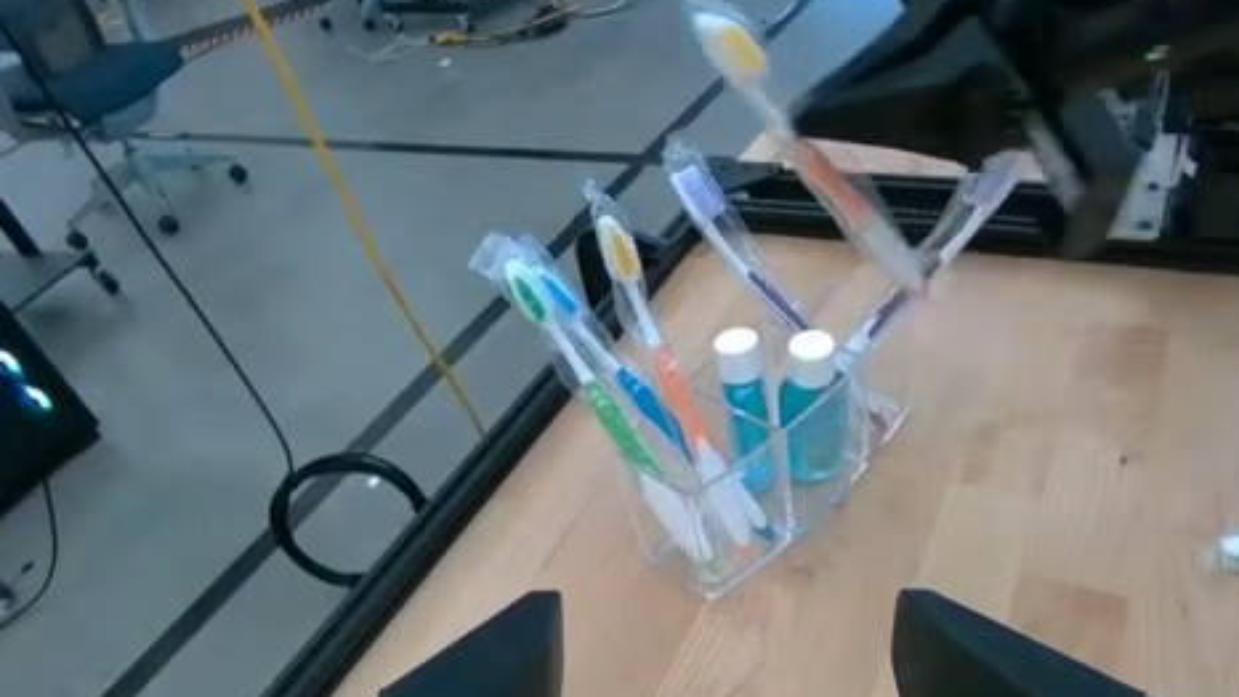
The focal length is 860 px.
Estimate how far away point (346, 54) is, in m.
4.283
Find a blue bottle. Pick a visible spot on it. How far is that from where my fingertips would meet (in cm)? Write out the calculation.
Where the fingertips would meet: pixel (724, 619), depth ≈ 11.0 cm
Blue bottle: pixel (735, 341), depth ≈ 43.2 cm
Forward = object depth - fingertip depth = 43.2 - 11.0 = 32.2 cm
Right of the fingertips ≈ 3.5 cm
Down from the fingertips ≈ -8.3 cm
Total distance = √(forward² + right² + down²) = √(32.2² + 3.5² + (-8.3)²) = 33.4 cm
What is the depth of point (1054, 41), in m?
0.320
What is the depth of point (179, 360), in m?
2.447
